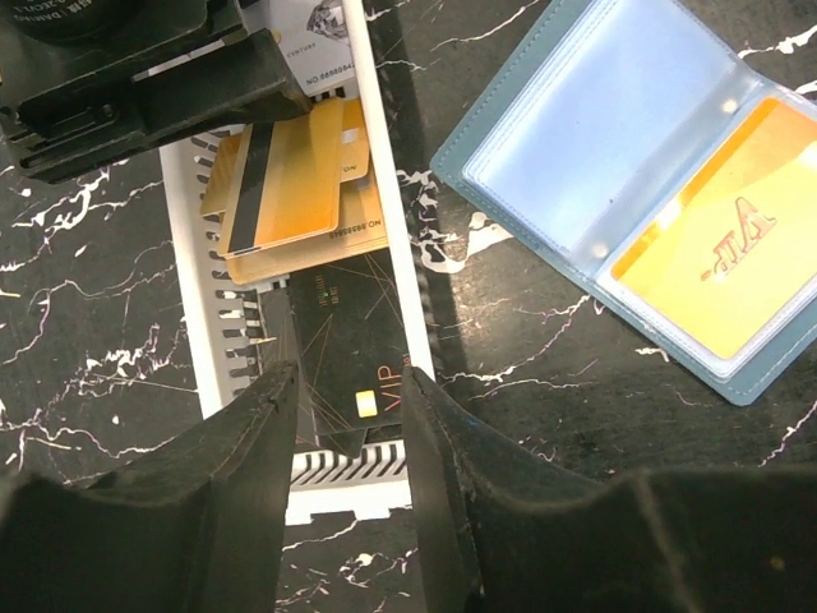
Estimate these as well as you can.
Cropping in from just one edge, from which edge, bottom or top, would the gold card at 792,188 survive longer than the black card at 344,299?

Bottom

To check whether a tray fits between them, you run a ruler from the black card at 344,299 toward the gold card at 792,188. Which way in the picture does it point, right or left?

Right

